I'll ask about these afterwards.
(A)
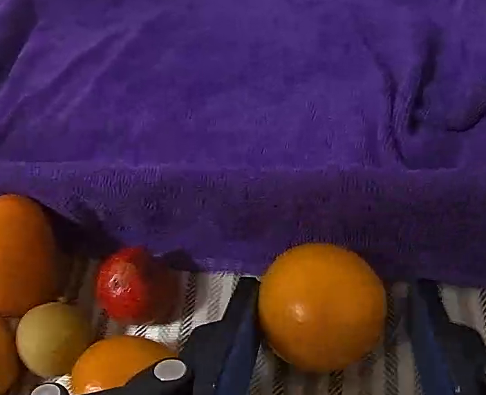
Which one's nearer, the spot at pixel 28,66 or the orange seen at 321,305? The orange seen at 321,305
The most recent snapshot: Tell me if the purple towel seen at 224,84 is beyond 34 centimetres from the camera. No
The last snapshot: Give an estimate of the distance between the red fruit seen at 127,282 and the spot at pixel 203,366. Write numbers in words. Five centimetres
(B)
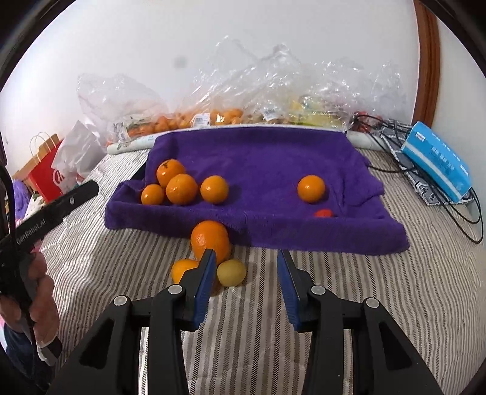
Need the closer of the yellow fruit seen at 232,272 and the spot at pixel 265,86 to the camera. The yellow fruit seen at 232,272
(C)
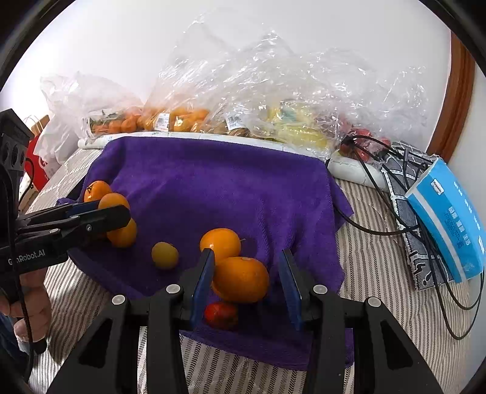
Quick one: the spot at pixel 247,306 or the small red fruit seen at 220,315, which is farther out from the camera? The spot at pixel 247,306
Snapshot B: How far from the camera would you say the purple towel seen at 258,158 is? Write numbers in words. Thirty centimetres
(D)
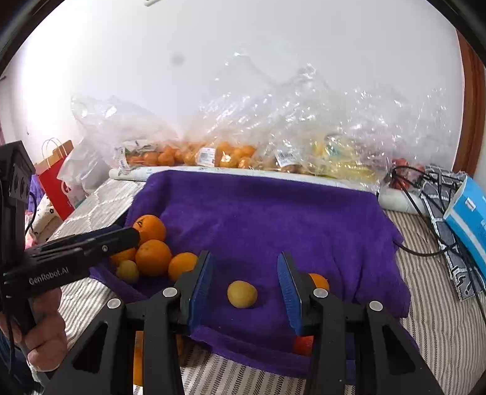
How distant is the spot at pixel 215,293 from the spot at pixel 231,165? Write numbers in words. Twenty-three centimetres
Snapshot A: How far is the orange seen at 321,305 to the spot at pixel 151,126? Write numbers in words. Twelve centimetres
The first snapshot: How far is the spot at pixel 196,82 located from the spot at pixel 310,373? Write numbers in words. Fourteen centimetres
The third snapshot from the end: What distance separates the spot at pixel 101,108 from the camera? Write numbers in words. Twenty-eight centimetres
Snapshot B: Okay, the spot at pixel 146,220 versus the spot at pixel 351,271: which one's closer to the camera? The spot at pixel 351,271
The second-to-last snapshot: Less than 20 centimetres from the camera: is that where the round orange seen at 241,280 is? Yes
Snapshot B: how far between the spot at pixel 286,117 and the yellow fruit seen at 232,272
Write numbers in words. Thirty centimetres
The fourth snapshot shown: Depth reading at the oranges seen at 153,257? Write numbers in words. Seventeen centimetres
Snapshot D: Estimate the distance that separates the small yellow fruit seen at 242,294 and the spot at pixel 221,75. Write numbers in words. Thirty-five centimetres
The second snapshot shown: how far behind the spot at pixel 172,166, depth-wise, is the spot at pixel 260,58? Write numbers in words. Ten centimetres
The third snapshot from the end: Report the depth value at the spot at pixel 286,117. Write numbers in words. Thirty-three centimetres
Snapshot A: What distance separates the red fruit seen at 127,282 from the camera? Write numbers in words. Twelve centimetres
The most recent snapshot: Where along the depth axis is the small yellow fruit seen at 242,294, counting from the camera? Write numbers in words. Fourteen centimetres
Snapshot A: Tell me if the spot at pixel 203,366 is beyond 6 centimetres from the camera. Yes
